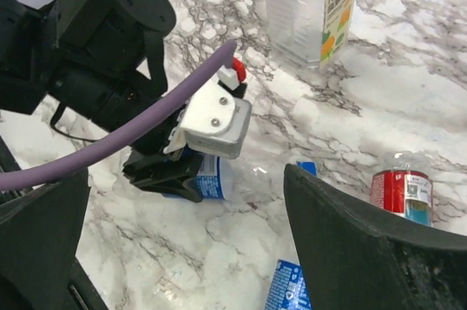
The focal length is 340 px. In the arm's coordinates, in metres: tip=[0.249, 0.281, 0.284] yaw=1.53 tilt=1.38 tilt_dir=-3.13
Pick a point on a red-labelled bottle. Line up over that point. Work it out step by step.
Red-labelled bottle: pixel (402, 192)
Where the gripper would land: (259, 260)
Error right in the image ≈ 0.140 m
Error up in the image ≈ 0.042 m
Image right, in the arm's axes = (cos(yaw), sin(yaw)) = (cos(1.53), sin(1.53)) = (0.041, 0.999)
Image up, in the arm's axes = (-sin(yaw), cos(yaw)) = (-0.999, 0.041)
Move = error right · image right + error up · image up = 0.140 · (0.041, 0.999) + 0.042 · (-0.999, 0.041) = (-0.036, 0.142) m
New position = tip + move = (0.249, 0.281) + (-0.036, 0.142) = (0.213, 0.423) m
Distance to move = √((-0.036)² + 0.142²) = 0.146 m
Lined up before the move (within 0.02 m)? 0.146 ≥ 0.02, so no
